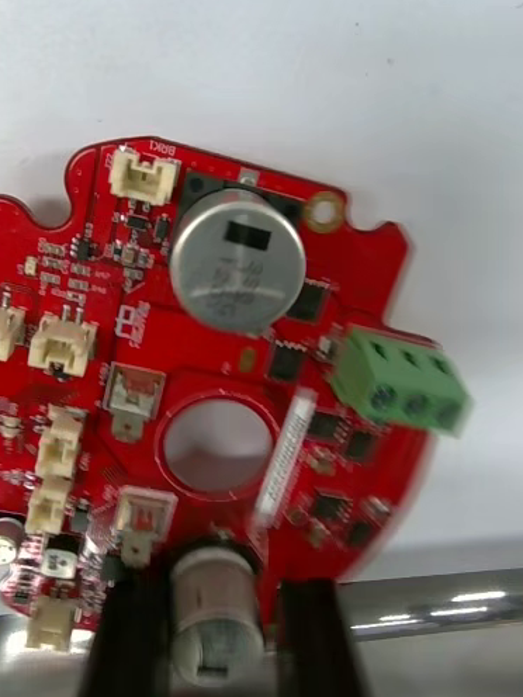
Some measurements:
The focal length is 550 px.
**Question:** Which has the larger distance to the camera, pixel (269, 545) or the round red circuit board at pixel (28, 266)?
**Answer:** pixel (269, 545)

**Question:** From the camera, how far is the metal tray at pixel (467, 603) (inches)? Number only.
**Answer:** 5.2

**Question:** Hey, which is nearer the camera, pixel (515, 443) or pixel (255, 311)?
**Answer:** pixel (255, 311)

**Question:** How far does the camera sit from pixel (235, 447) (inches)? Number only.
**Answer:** 4.2

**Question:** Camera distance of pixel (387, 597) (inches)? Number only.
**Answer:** 5.2

